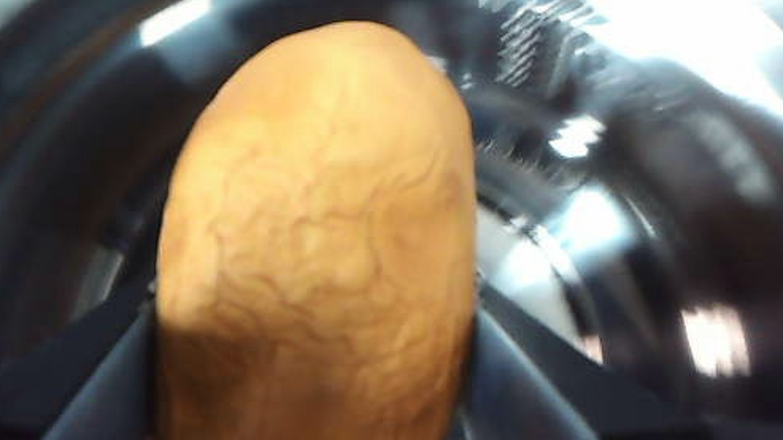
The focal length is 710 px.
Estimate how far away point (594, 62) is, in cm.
17.6
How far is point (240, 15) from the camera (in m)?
0.195
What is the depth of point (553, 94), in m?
0.193
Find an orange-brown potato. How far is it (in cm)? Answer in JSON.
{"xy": [318, 242], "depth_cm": 9.3}
